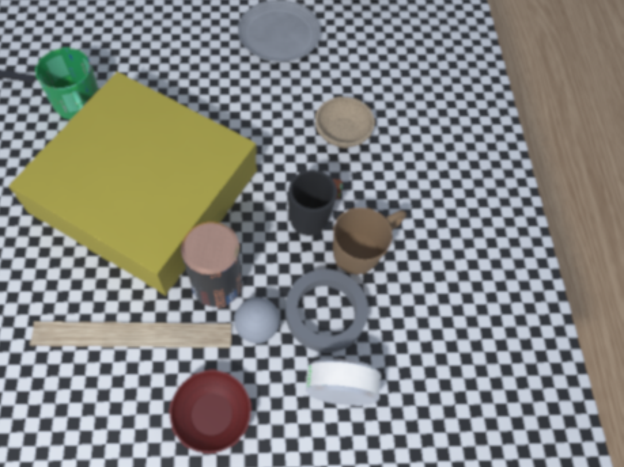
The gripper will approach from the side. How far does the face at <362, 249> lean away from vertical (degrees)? 90 deg.
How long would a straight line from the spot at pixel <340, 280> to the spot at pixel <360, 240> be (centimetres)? 7.9 cm.
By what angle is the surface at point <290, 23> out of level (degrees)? 0 deg.
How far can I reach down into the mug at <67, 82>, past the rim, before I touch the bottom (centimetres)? 6.7 cm.
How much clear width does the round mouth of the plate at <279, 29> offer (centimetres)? 13.4 cm.
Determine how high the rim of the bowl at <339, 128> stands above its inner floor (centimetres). 2.3 cm.
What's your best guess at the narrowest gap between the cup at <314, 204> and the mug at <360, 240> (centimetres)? 1.4 cm.
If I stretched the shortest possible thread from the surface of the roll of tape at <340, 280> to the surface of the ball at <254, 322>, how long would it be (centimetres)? 1.0 cm.
